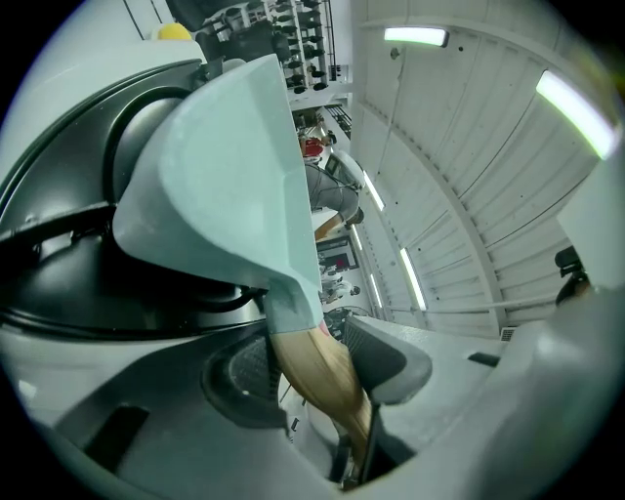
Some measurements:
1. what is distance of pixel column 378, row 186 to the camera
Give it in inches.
133.9
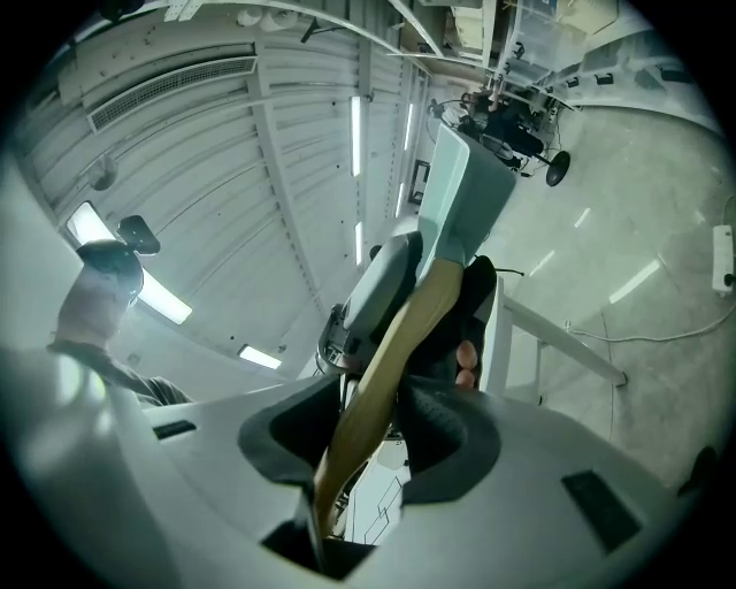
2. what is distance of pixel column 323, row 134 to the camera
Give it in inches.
74.4
